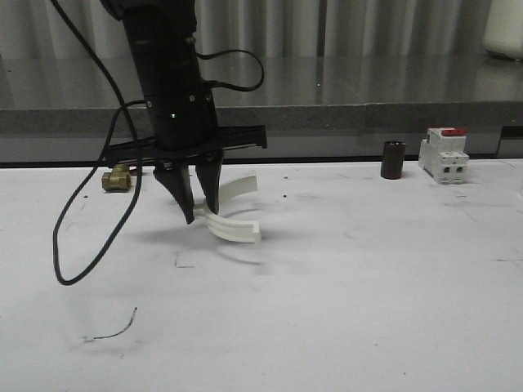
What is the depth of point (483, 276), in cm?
38.2
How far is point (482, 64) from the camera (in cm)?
113.4
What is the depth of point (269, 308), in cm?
34.7
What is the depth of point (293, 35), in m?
1.234
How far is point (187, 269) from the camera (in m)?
0.400
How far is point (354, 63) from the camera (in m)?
1.279
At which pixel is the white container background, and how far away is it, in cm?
(503, 33), 101.4 cm
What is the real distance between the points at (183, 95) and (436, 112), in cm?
43.1
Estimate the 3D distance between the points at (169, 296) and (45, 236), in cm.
19.6
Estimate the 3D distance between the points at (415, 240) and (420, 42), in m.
1.042
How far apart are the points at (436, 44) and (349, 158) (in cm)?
81.1
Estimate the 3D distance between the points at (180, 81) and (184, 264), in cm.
17.8
